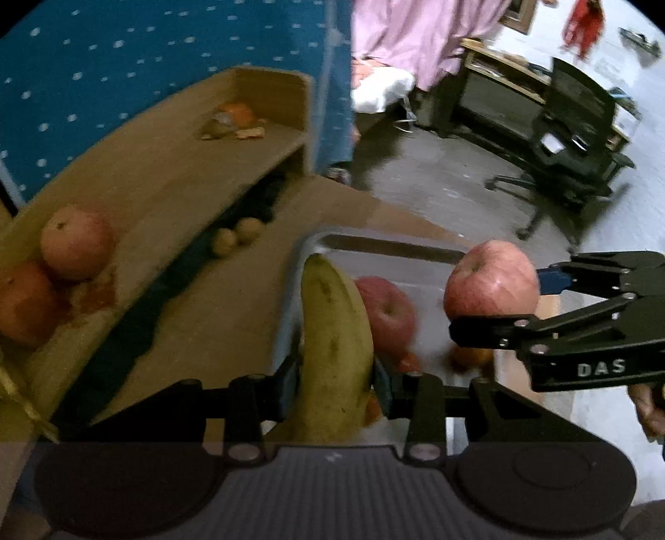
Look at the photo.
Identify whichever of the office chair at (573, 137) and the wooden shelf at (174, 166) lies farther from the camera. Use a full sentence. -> In terms of distance to the camera, between the office chair at (573, 137) and the wooden shelf at (174, 166) the larger belongs to the office chair.
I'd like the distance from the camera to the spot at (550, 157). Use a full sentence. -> Along the camera's viewing axis, the spot at (550, 157) is 1119 mm out.
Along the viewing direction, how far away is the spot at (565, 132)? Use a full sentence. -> From the lens, the spot at (565, 132) is about 1029 mm away.
